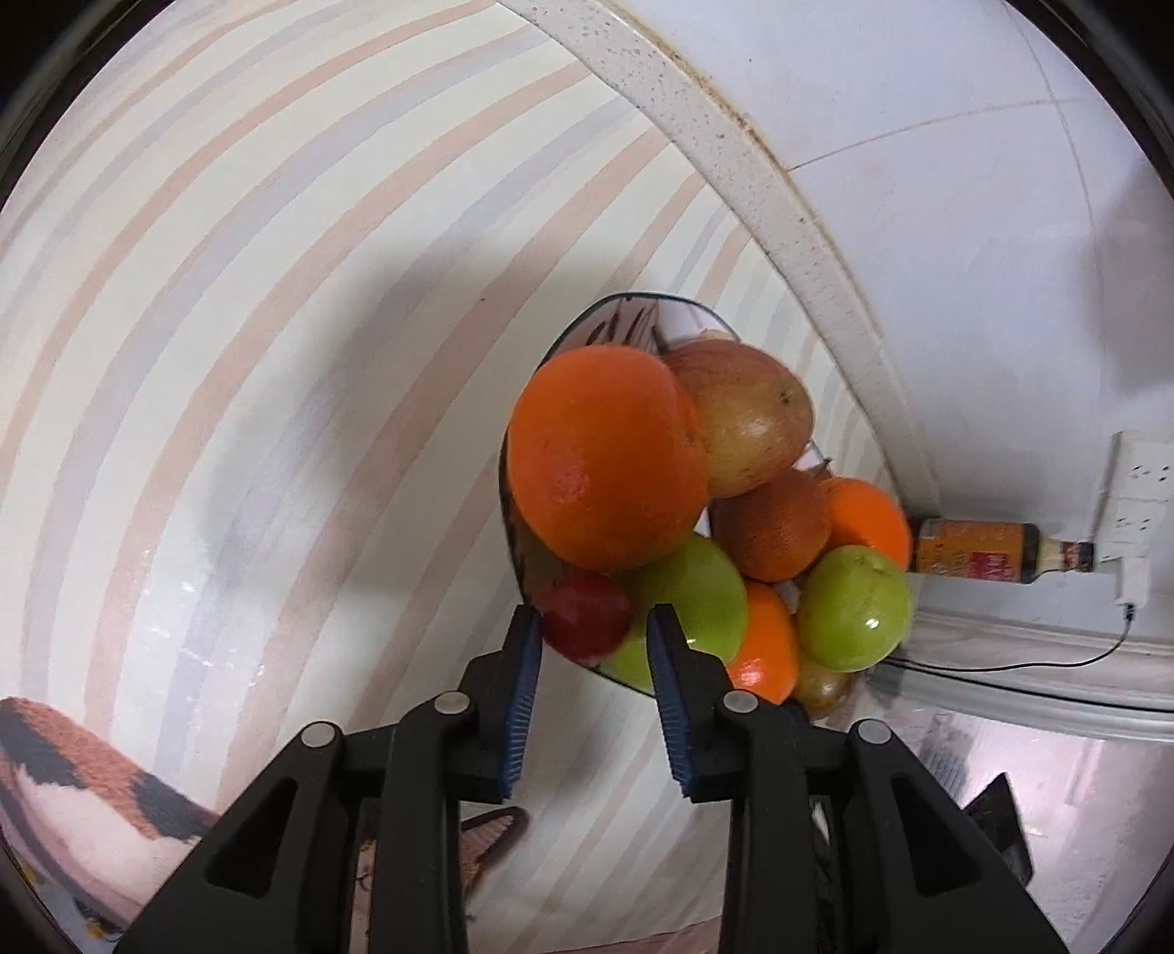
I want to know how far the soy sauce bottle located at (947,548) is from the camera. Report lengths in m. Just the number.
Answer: 0.363
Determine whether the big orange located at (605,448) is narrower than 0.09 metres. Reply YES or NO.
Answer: YES
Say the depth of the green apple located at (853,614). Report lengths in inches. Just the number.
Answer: 6.0
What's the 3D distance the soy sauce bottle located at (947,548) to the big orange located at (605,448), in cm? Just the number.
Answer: 46.2
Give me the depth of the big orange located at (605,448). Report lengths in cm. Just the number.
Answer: 10.2
